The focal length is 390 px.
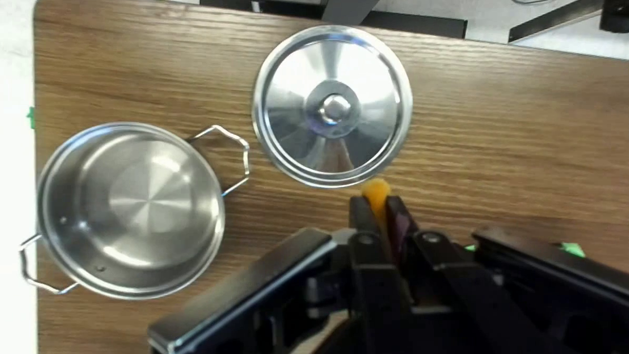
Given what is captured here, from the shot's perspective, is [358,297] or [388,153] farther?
[388,153]

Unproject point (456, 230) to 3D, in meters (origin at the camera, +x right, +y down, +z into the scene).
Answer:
(0.094, 0.036, 0.254)

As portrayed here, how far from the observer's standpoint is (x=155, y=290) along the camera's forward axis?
0.22 metres

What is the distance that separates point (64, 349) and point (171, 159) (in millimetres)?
145

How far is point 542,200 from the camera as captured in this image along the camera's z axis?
0.26 metres

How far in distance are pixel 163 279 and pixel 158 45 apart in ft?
0.46

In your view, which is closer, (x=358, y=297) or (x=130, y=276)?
(x=358, y=297)

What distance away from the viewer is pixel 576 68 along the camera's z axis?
0.25 m

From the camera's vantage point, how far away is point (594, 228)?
0.883ft

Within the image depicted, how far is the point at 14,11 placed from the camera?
846 mm

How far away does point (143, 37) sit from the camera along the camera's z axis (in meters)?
0.23

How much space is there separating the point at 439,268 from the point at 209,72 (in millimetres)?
182

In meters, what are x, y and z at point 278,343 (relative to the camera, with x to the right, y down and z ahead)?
(-0.009, 0.042, 0.098)

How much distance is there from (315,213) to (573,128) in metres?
0.18

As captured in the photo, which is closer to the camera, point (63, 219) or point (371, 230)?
point (371, 230)

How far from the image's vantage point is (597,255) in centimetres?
27.2

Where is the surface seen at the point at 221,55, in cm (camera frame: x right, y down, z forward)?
(-5.5, -7.3, 23.3)

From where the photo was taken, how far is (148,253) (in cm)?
23.7

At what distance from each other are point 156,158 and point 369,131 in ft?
0.42

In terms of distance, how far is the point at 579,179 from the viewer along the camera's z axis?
26.3cm

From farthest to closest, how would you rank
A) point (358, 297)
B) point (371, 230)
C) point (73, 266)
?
point (73, 266) → point (371, 230) → point (358, 297)

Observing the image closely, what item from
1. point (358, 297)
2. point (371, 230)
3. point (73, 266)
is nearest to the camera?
point (358, 297)

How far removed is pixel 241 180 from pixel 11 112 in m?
0.90
